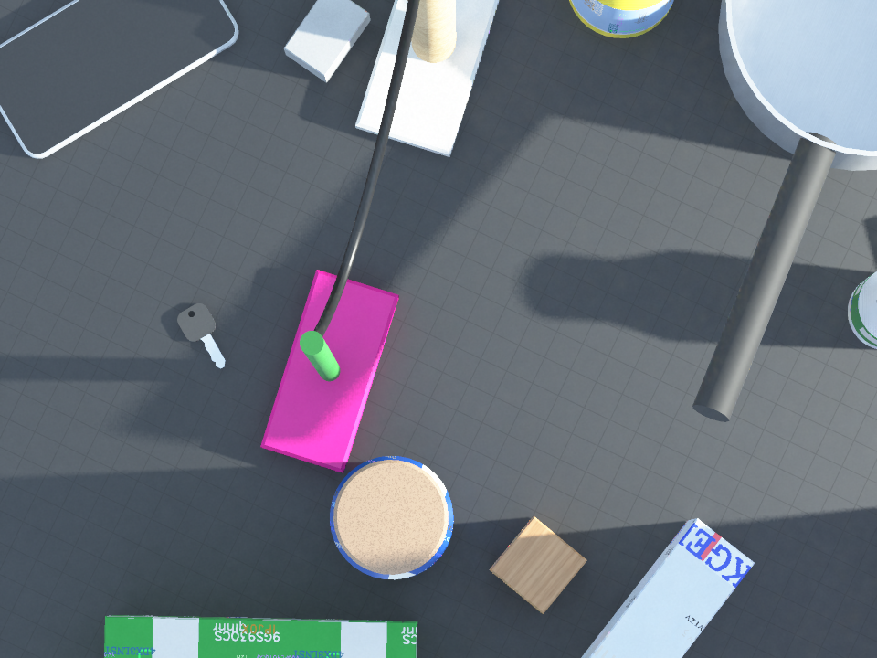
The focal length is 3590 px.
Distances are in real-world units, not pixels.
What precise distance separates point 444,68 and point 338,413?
8.36 inches

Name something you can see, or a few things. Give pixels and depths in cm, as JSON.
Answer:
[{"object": "block", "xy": [327, 36], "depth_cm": 209.6}, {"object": "jar", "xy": [391, 517], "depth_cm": 200.2}]

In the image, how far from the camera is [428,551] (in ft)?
6.562

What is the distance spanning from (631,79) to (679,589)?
1.030ft

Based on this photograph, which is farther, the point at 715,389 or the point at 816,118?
the point at 816,118

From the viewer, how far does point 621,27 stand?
2084 mm

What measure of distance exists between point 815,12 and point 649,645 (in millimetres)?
395

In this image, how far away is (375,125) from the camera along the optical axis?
2107mm

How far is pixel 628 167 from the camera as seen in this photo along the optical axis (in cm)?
211.9

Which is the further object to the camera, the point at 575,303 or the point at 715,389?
the point at 575,303

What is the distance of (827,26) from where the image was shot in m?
2.120

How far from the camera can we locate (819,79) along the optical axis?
211.8cm

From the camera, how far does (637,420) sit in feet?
6.920

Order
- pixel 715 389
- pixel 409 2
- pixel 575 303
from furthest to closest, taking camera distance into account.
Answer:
1. pixel 575 303
2. pixel 715 389
3. pixel 409 2

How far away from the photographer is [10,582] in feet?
6.906

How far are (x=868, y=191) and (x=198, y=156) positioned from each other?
1.299 ft

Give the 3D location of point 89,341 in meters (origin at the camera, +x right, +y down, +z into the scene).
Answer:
(-0.206, 0.007, 2.114)

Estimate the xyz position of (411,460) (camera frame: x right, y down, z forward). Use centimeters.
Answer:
(-1.5, 7.4, 202.3)
